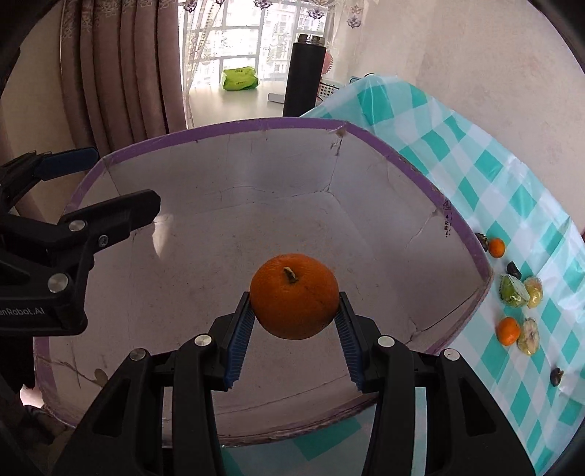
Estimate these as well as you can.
1. How much distance lies between the spot at (366, 334) and the spot at (224, 278), point to point? [cm] Just the number.
18.0
2. Give the depth of the spot at (366, 334) relative to the camera. [cm] Just the number.
8.5
3. Distance of the spot at (189, 313) from the lens? [cm] Just the number.
20.1
4. Looking at this photo, what's the depth of the spot at (320, 257)? [cm] Just the number.
26.2
